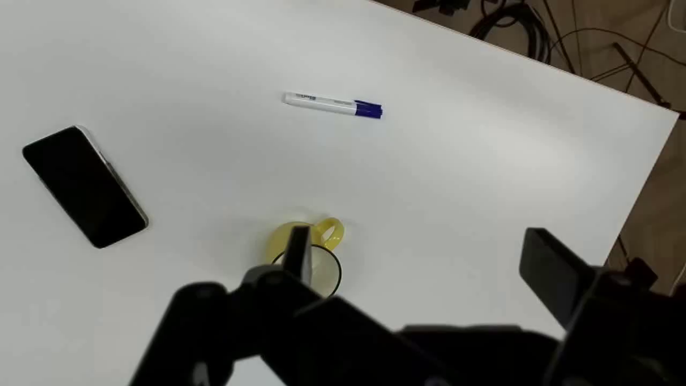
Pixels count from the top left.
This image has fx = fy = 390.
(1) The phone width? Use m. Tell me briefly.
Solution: A grasp on the phone requires a jaw opening of about 0.077 m.
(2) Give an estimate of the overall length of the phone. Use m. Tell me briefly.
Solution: Measured end to end, the phone is approximately 0.147 m.
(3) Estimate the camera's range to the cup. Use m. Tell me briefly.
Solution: In camera coordinates, the cup has a depth of 0.539 m.
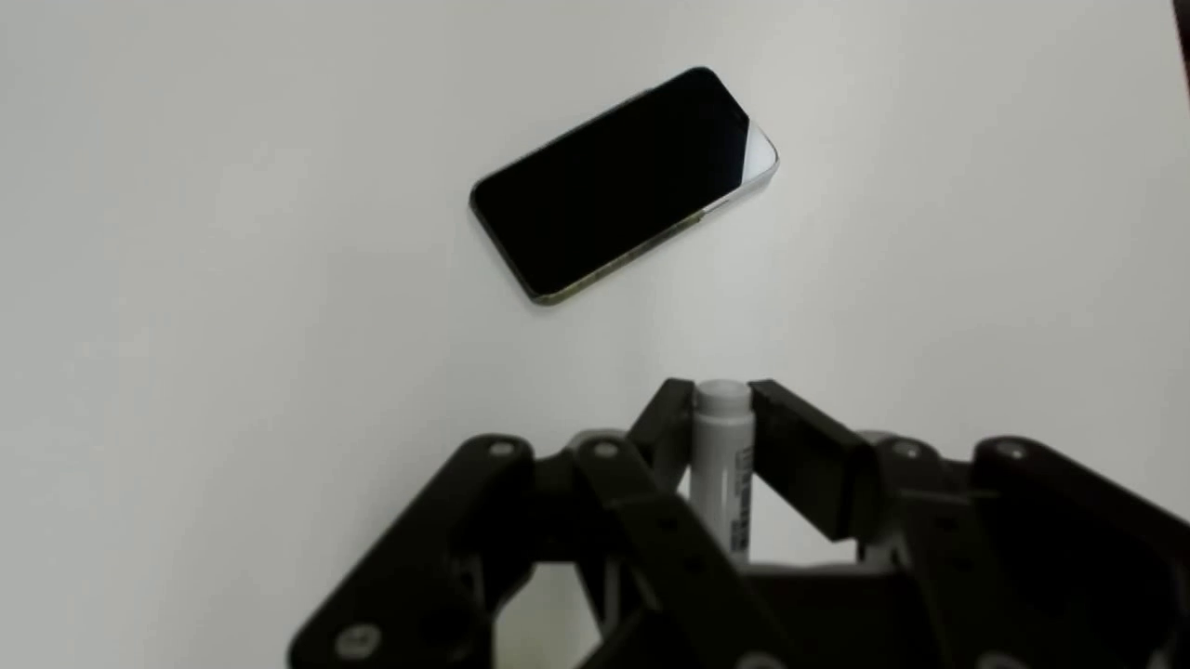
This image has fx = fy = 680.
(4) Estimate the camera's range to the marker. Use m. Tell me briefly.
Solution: In camera coordinates, the marker has a depth of 0.153 m.
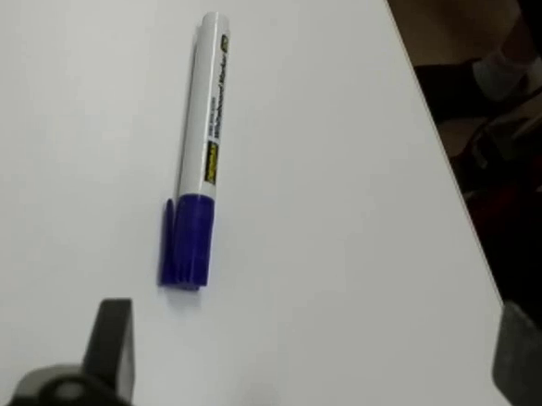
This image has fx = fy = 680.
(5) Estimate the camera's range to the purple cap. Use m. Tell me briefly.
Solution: In camera coordinates, the purple cap has a depth of 0.276 m.
